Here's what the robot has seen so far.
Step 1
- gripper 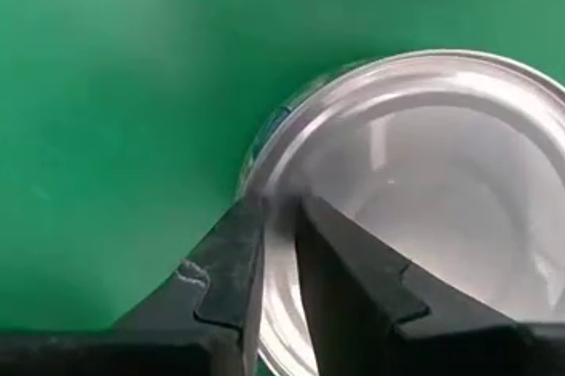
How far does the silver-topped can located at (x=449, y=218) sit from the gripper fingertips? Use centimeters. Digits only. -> 4.8
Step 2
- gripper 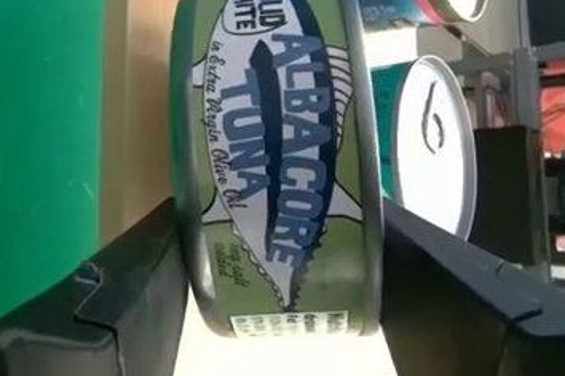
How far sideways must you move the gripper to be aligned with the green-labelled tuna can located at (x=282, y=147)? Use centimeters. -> 0.3 to the left
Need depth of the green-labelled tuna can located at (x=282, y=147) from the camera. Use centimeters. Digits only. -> 8.8
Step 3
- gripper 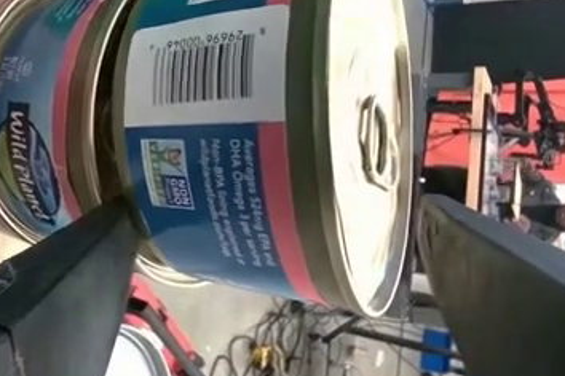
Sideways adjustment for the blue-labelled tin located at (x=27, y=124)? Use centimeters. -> 5.6 to the left
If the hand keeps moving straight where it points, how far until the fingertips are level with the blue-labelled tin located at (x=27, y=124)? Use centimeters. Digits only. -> 1.1
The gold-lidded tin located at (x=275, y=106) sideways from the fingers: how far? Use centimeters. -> 0.4 to the left
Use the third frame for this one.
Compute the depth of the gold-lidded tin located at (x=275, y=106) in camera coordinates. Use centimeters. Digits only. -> 8.6
